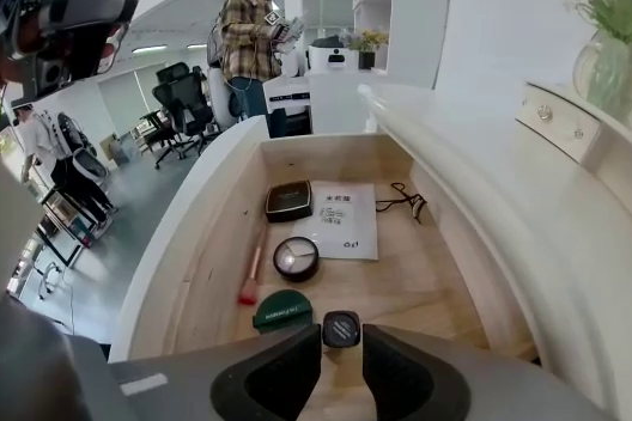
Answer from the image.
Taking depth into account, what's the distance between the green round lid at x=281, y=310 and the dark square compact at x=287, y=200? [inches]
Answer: 5.9 inches
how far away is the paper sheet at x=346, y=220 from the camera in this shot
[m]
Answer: 0.240 metres from the camera.
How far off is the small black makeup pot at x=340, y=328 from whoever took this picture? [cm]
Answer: Looks like 9.9 centimetres.
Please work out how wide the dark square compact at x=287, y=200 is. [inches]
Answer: Just about 2.6 inches.
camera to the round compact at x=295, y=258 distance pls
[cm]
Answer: It's roughly 18.6 centimetres from the lens.
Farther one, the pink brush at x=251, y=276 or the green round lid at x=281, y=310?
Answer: The pink brush, by depth.
